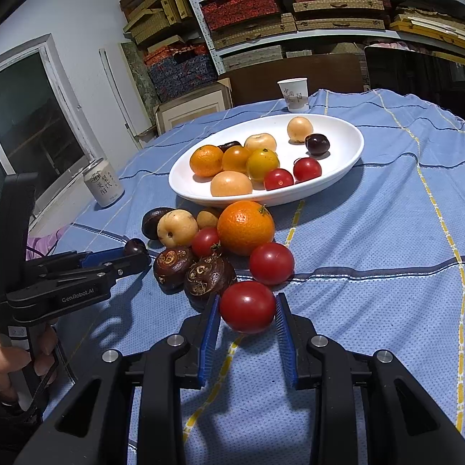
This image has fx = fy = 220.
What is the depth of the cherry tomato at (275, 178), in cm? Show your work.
Real size ≈ 2.8 cm
Opposite edges: (263, 181), (292, 175)
Size in the image = √((292 - 263)² + (181 - 175)²) = 30 px
Depth = focal length · real size / size in the image = 220 · 2.8 / 30 = 20.5 cm
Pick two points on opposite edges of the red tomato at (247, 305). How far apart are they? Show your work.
Real size ≈ 2.9 cm
Opposite edges: (247, 281), (247, 333)
Size in the image = 333 - 281 = 52 px
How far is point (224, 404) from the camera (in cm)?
10.4
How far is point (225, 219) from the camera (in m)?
0.168
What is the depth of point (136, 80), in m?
1.172
